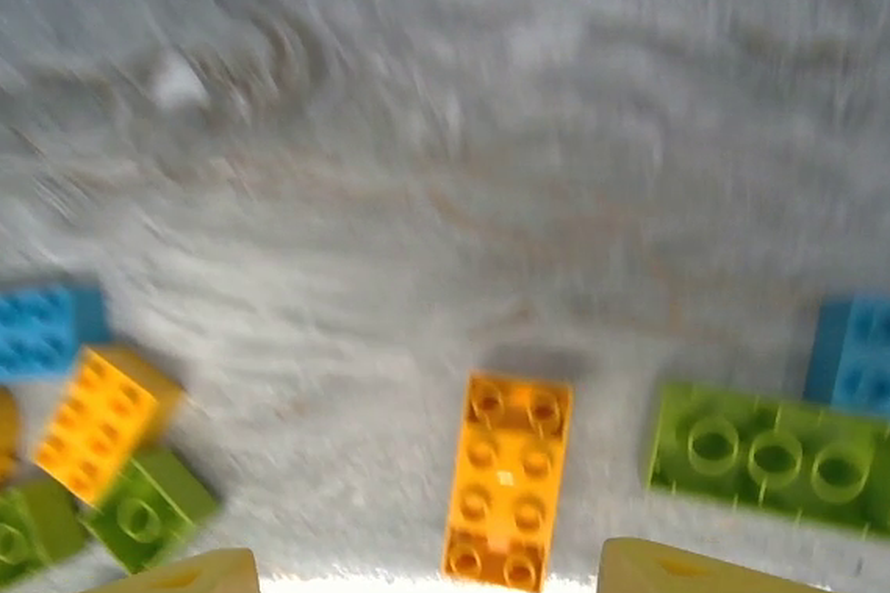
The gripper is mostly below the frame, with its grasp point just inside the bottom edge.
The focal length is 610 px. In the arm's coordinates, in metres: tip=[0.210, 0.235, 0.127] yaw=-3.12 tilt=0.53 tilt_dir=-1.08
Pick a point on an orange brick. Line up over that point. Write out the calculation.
Orange brick: at (506, 479)
Spot straight below the gripper: (504, 468)
Offset right in the picture ~ 0.001 m
Offset up in the picture ~ -0.003 m
Picture right, in the arm's axes = (cos(yaw), sin(yaw)) = (cos(-3.12), sin(-3.12)) = (-1.000, -0.022)
Picture up, in the arm's axes = (-sin(yaw), cos(yaw)) = (0.022, -1.000)
Move = offset right * picture right + offset up * picture up = 0.001 * (-1.000, -0.022) + (-0.003) * (0.022, -1.000) = (-0.001, 0.003) m
Goal = tip + move = (0.210, 0.235) + (-0.001, 0.003) = (0.209, 0.238) m
Length of the move = sqrt((-0.001)**2 + 0.003**2) = 0.003 m
Already lined up (within 0.02 m)? 0.003 < 0.02, so yes
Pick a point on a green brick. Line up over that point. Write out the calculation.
Green brick: at (779, 459)
Spot straight below the gripper: (504, 468)
Offset right in the picture ~ 0.075 m
Offset up in the picture ~ 0.004 m
Picture right, in the arm's axes = (cos(yaw), sin(yaw)) = (cos(-3.12), sin(-3.12)) = (-1.000, -0.022)
Picture up, in the arm's axes = (-sin(yaw), cos(yaw)) = (0.022, -1.000)
Move = offset right * picture right + offset up * picture up = 0.075 * (-1.000, -0.022) + 0.004 * (0.022, -1.000) = (-0.075, -0.006) m
Goal = tip + move = (0.210, 0.235) + (-0.075, -0.006) = (0.135, 0.229) m
Length of the move = sqrt((-0.075)**2 + (-0.006)**2) = 0.075 m
Already lined up (within 0.02 m)? 0.075 >= 0.02, so no
